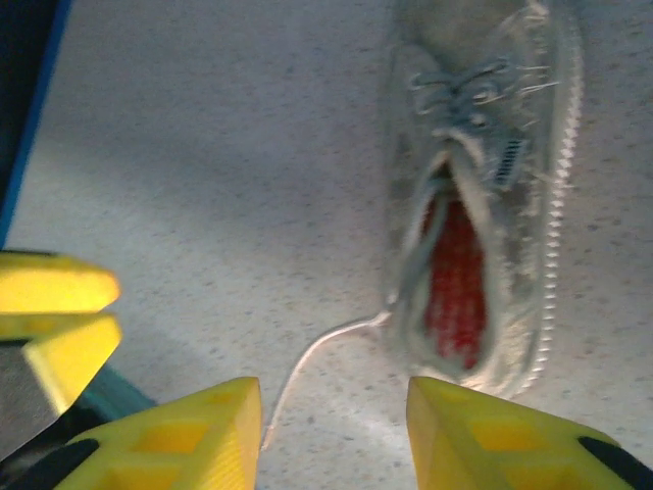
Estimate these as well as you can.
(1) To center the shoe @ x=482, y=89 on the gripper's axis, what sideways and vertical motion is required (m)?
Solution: right by 0.068m, up by 0.058m
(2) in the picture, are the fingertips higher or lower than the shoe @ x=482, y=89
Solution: lower
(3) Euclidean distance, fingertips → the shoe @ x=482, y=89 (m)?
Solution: ~0.155m
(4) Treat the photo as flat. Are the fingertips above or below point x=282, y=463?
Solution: above
